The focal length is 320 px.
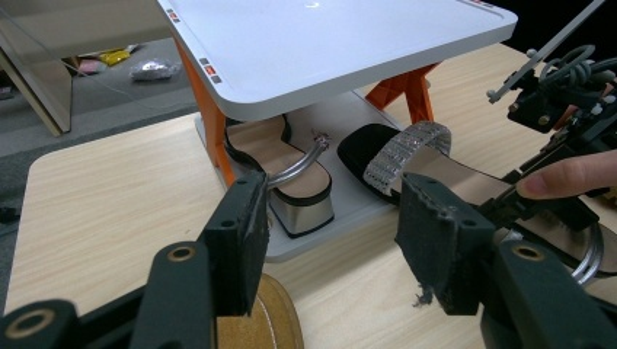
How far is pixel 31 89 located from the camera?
1337 mm

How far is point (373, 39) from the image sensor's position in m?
0.226

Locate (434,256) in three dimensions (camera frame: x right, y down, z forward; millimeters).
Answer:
(33, 21, 81)

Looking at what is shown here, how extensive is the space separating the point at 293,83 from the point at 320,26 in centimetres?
9.3

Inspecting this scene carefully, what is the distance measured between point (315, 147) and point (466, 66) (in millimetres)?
429

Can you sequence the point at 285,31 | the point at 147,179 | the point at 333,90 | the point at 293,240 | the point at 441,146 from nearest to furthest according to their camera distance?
the point at 333,90
the point at 285,31
the point at 293,240
the point at 441,146
the point at 147,179

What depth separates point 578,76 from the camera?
0.660 feet

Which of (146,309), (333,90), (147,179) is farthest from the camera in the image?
(147,179)

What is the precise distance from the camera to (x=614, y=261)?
0.229 meters

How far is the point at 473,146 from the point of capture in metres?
0.403

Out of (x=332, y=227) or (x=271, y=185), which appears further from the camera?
(x=332, y=227)

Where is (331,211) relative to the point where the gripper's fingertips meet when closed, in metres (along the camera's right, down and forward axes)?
(0.013, 0.028, 0.192)

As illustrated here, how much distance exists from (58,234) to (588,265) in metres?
0.467

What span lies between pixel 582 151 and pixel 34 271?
0.452 metres

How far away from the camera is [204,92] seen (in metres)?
0.265

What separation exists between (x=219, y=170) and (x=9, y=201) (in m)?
1.336

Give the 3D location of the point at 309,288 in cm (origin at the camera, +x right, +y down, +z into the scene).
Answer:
(0.1, 10.0, 27.8)

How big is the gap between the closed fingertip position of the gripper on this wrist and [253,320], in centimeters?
12.7

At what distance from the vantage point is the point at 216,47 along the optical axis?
0.736ft

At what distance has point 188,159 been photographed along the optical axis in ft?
1.300

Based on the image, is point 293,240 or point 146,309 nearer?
point 146,309

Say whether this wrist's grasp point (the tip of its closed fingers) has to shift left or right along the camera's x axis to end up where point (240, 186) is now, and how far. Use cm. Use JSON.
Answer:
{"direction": "left", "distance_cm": 2.9}

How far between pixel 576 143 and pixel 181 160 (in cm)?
38.3

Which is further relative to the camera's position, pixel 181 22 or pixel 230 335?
pixel 181 22

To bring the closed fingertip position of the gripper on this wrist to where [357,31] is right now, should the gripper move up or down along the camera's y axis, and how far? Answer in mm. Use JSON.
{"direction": "up", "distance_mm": 117}

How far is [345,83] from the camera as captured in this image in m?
0.191

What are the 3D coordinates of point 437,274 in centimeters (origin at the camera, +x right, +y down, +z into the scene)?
(3.3, 2.5, 8.0)
